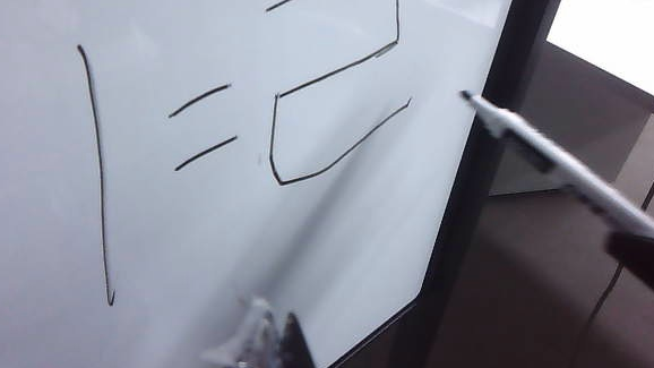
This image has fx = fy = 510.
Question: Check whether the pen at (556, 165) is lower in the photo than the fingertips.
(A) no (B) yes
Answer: A

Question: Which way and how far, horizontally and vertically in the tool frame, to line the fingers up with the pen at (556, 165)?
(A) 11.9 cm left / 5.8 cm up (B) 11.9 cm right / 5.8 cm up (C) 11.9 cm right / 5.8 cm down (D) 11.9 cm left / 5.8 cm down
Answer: C

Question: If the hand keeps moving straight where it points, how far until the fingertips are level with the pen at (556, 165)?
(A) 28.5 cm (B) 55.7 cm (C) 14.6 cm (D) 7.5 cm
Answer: C

